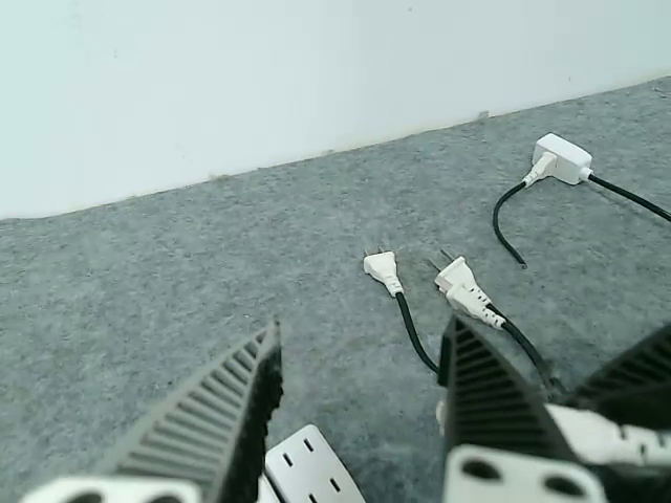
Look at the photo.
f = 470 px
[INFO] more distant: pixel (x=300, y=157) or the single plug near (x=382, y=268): pixel (x=300, y=157)
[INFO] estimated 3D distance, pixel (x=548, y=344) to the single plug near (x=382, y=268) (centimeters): 11
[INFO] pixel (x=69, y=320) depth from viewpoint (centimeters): 32
